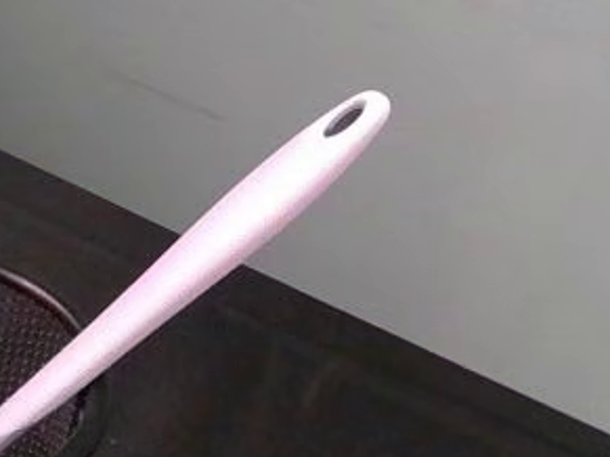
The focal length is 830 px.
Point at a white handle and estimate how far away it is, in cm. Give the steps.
Pixel: (265, 202)
Edge pixels: (150, 269), (183, 308)
Size in the image = √((183 - 150)² + (308 - 269)²) = 51 px
Real size ≈ 1.1 cm
Depth = focal length × real size / size in the image = 830 × 1.1 / 51 = 17.9 cm
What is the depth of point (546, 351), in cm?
74.2
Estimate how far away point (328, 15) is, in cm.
69.3
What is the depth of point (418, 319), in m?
0.77
